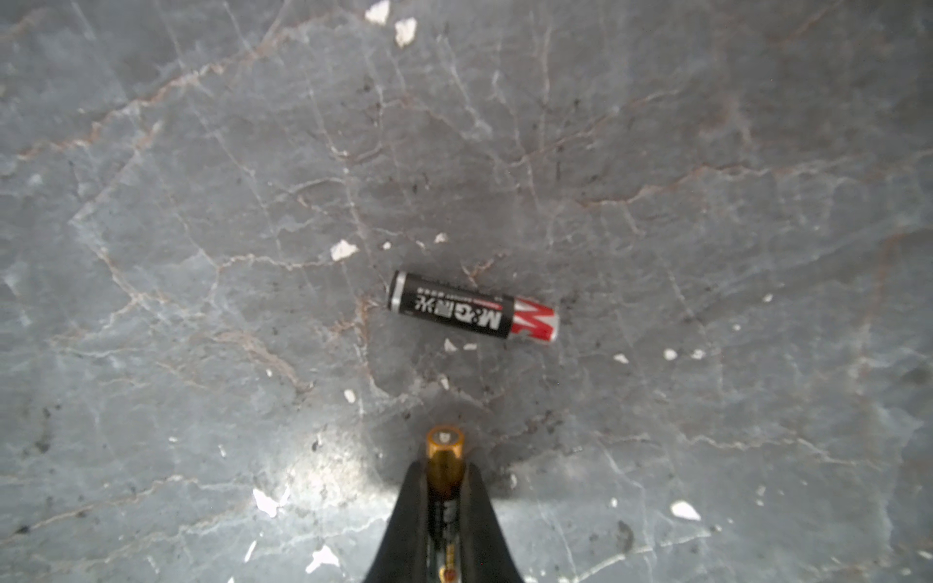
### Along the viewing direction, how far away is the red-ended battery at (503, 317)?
Around 7.9 centimetres.

